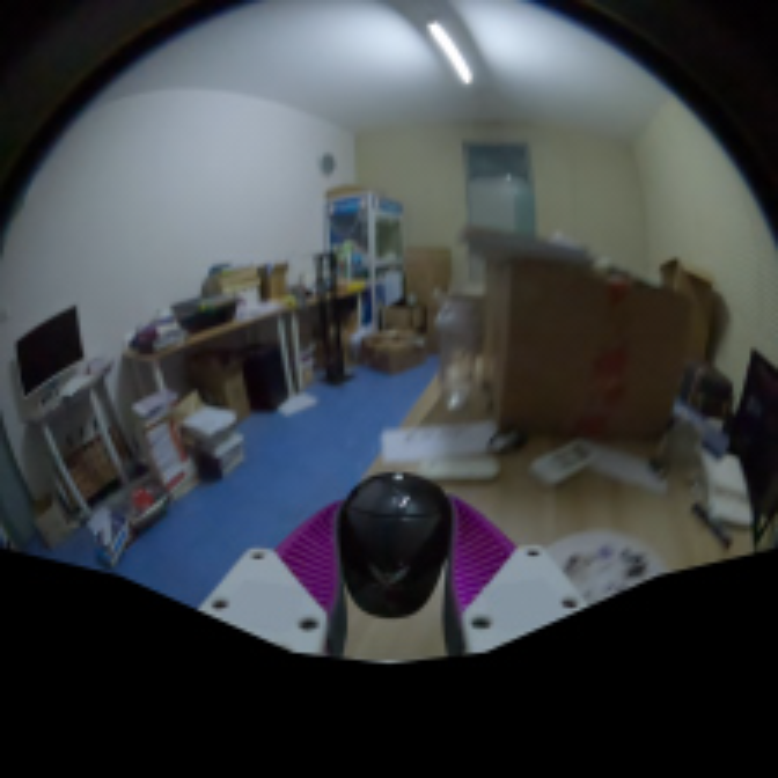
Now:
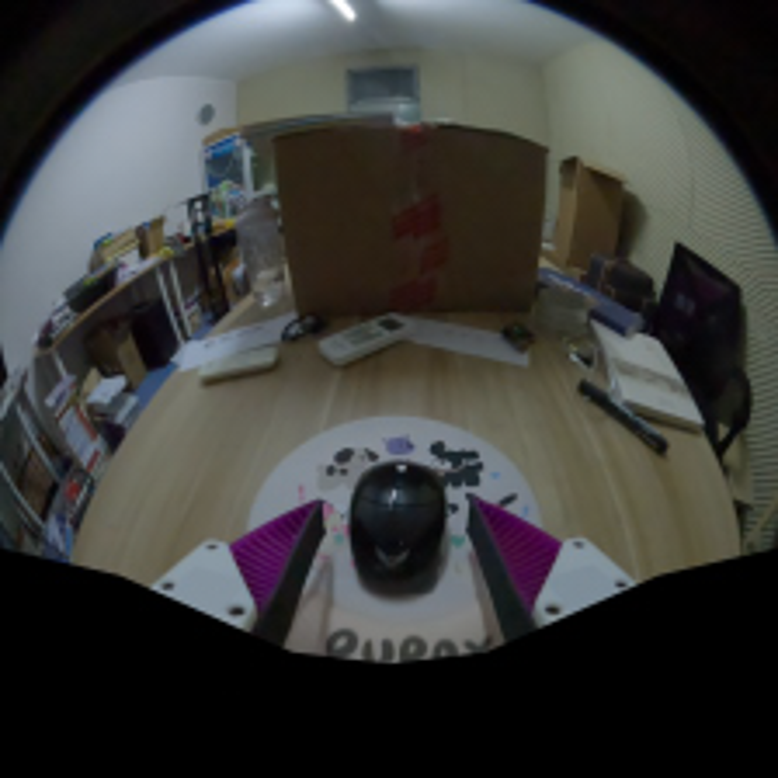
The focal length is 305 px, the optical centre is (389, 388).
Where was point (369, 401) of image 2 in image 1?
[580, 518]
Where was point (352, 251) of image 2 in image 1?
[559, 383]
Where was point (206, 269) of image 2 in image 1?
[327, 328]
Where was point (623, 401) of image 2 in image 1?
[715, 515]
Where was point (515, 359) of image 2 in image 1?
[658, 486]
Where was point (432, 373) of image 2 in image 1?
[614, 496]
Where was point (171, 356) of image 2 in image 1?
[280, 405]
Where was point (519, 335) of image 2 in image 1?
[660, 465]
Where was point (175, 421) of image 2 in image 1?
hidden
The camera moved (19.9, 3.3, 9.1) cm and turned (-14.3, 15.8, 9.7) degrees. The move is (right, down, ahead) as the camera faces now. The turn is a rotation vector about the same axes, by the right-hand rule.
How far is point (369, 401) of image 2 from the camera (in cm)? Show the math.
Match in image 1: (580, 518)
Lens distortion: too large to triangulate
Estimated depth ≈ 32.8 cm
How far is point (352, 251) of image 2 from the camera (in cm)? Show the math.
Match in image 1: (559, 383)
Lens distortion: too large to triangulate
Estimated depth ≈ 42.3 cm
